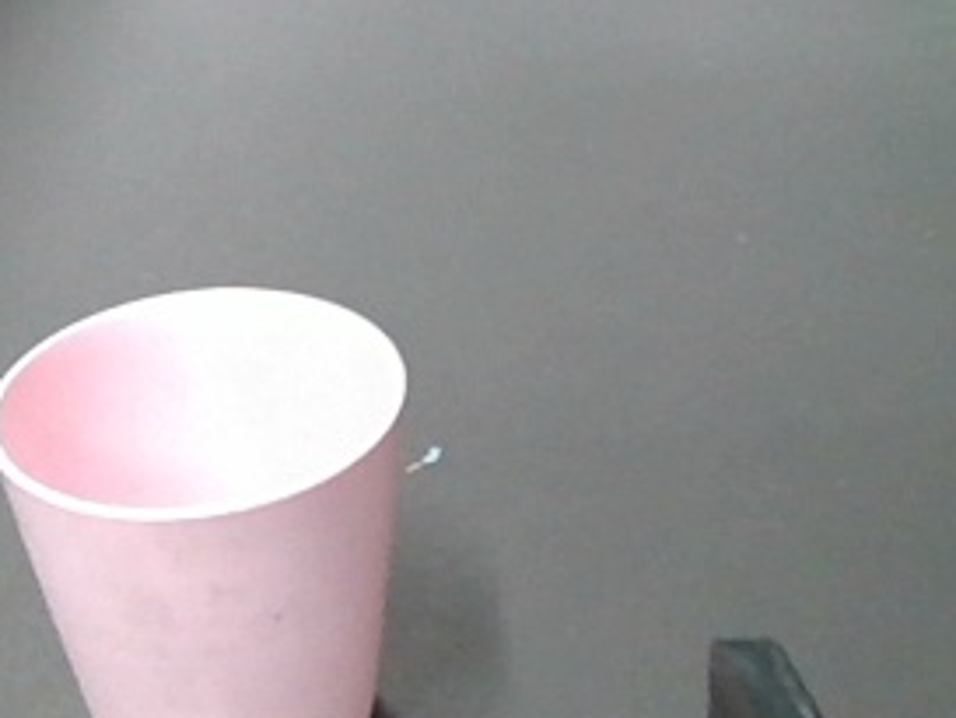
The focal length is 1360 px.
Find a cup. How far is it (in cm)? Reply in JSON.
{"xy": [190, 446], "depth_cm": 28.8}
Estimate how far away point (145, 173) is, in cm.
54.5
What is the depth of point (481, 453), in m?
0.366
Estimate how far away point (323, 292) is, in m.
0.451
